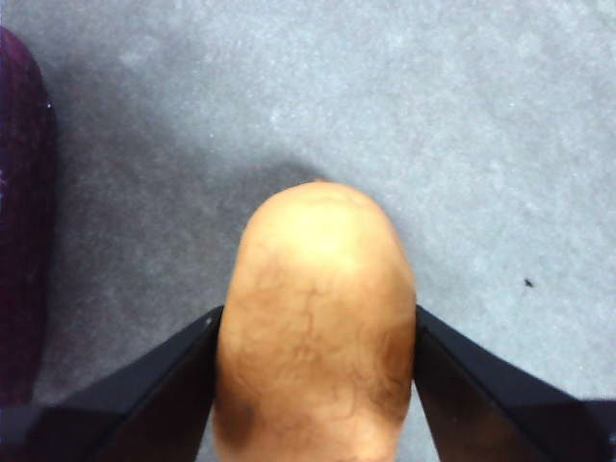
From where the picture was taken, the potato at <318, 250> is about 104 mm away.
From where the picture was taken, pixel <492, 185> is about 167 mm away.
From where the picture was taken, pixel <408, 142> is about 167 mm away.
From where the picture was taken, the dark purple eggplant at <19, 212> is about 141 mm away.
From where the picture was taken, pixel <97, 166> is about 163 mm away.
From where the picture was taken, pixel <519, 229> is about 166 mm away.
